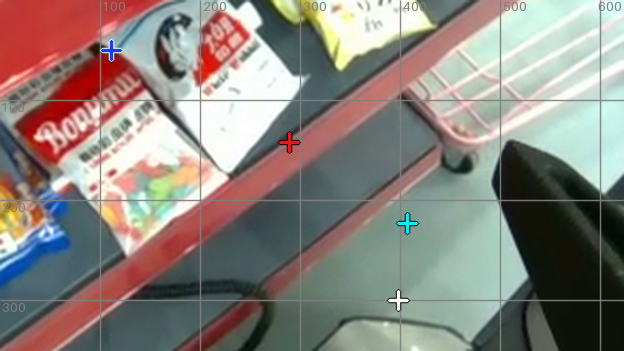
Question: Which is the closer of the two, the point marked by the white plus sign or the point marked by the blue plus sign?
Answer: point marked by the blue plus sign

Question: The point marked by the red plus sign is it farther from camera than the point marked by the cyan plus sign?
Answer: no

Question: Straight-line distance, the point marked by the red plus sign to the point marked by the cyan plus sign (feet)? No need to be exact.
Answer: 2

